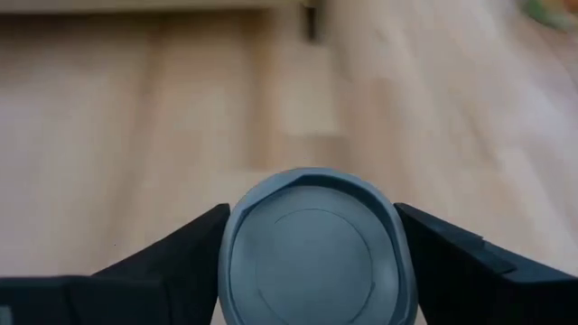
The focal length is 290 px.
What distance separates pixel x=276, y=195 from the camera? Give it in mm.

About 105 mm.

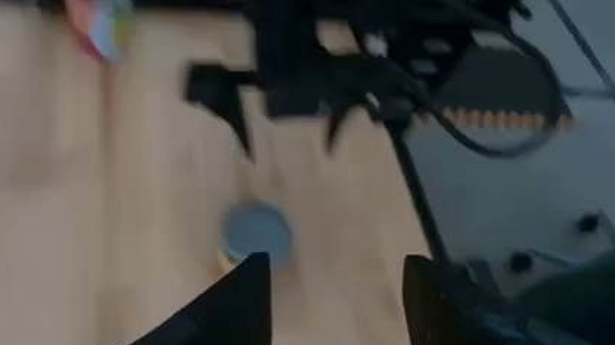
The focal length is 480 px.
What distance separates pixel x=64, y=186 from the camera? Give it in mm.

About 460 mm.

